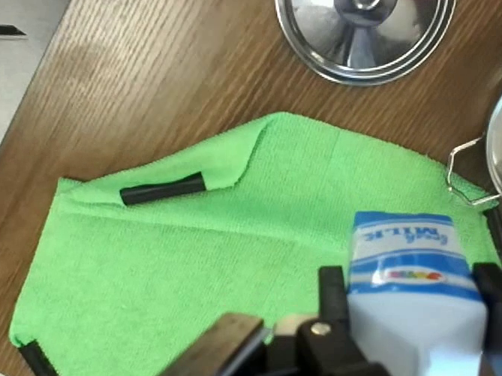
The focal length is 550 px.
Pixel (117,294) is 0.0cm above the table.
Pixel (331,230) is 1.6cm above the table.
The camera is 32.6cm above the table.
